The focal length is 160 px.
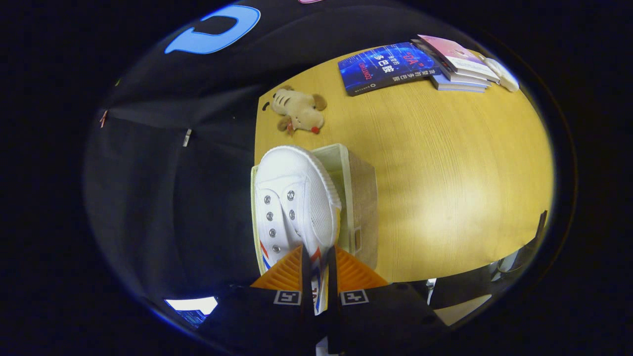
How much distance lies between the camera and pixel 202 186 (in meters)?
0.663

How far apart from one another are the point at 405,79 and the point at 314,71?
1.167 feet

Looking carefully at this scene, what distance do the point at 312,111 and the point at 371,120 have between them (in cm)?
16.6

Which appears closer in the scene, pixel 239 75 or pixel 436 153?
pixel 436 153

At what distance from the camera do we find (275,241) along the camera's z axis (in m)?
0.145

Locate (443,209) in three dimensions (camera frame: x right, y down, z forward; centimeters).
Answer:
(25.0, 6.0, 26.3)

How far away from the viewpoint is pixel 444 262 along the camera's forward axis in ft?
0.783

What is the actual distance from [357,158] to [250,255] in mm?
878

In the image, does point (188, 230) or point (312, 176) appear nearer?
point (312, 176)

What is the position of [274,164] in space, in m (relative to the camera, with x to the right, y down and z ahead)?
(-0.046, -0.022, 0.153)

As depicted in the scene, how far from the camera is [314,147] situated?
0.455 meters

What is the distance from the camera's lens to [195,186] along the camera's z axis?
63.8 centimetres

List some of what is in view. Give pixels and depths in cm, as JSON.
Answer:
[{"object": "open box", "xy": [357, 198], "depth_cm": 22.7}, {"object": "table", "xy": [445, 173], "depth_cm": 26.3}]

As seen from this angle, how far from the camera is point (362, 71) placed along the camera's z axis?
1.078 feet

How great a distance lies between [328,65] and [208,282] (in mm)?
1295

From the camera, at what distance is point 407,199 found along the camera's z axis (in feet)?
1.023

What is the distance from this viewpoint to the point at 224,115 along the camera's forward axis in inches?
28.14

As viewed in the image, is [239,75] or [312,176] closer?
[312,176]
